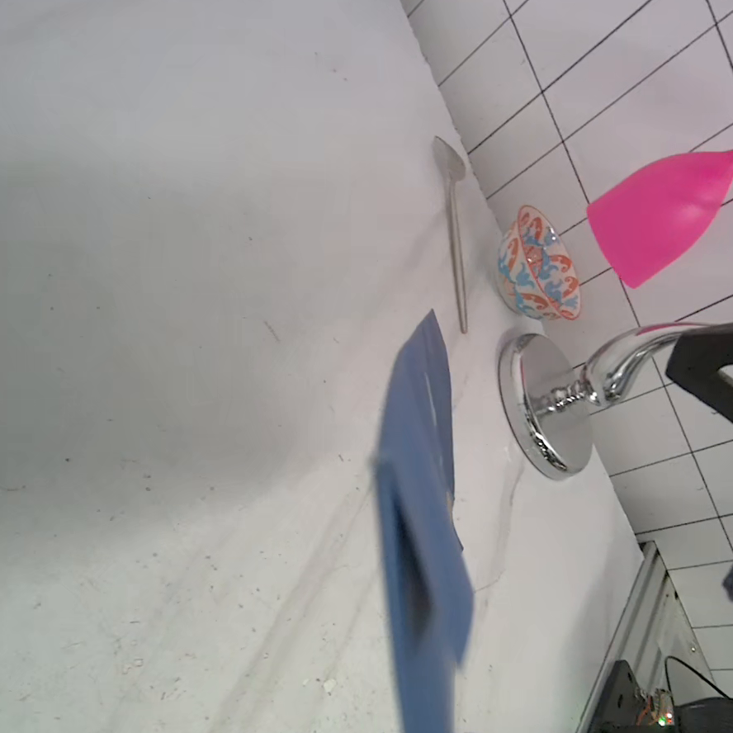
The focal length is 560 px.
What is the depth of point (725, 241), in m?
0.582
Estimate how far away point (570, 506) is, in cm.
58.2
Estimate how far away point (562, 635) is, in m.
0.502
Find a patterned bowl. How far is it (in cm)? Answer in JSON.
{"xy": [538, 285], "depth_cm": 55.1}
